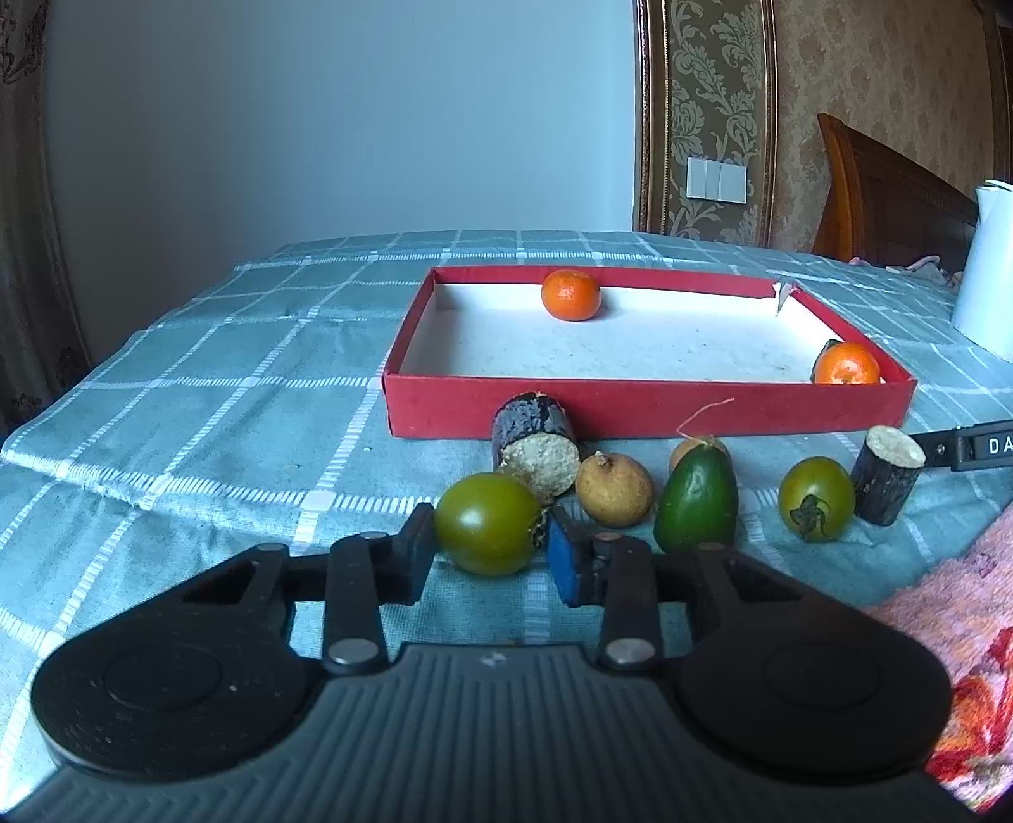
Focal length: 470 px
Vertical direction in the photo, the small orange at pixel [570, 294] to the green avocado: down.
Pushing the small orange at pixel [570, 294] to the tan round fruit at pixel [613, 489] moves it, in depth from the camera, closer
In the photo, the upright dark cylinder at pixel [887, 475] appears, relative to the tan round fruit at pixel [613, 489], more to the right.
The photo shows the dark cut cylinder at pixel [537, 443], relative to the upright dark cylinder at pixel [887, 475], on the left.
